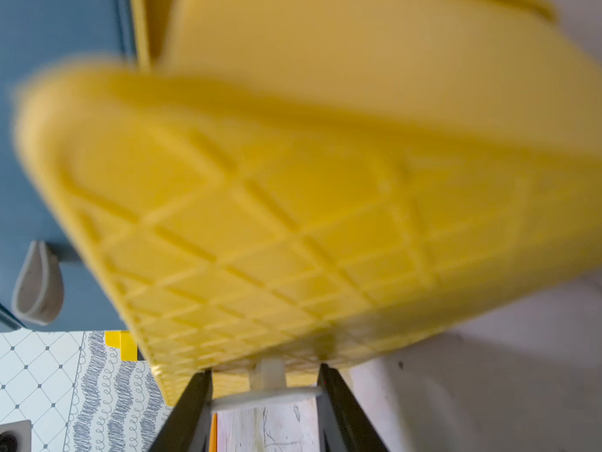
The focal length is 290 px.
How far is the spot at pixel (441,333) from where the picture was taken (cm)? 8.5 centimeters
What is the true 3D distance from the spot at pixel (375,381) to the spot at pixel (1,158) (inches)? 4.8 inches
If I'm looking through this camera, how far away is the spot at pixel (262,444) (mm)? 229 millimeters
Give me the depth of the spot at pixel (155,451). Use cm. 6.0 centimeters
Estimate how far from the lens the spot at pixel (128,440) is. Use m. 0.501 meters
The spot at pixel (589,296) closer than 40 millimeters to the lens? no
